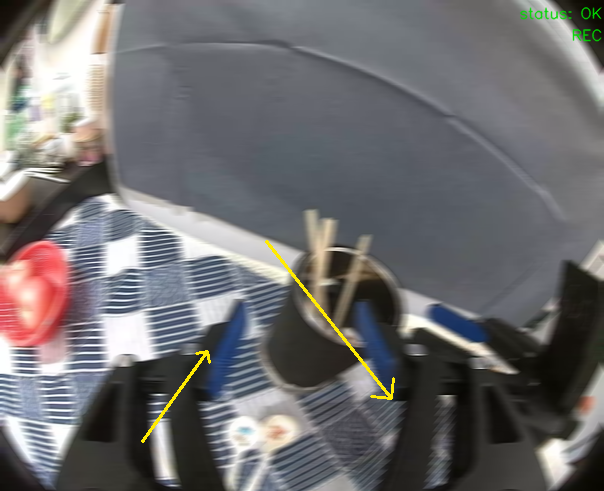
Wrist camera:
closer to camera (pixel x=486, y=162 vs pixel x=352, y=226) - pixel x=486, y=162
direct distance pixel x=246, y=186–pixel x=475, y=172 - 34.0 cm
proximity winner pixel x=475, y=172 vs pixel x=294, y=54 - pixel x=294, y=54
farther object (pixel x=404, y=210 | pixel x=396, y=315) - pixel x=404, y=210
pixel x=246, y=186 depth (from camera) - 34.9 cm
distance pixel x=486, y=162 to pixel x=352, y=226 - 23.0 cm
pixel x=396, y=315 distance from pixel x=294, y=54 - 30.1 cm
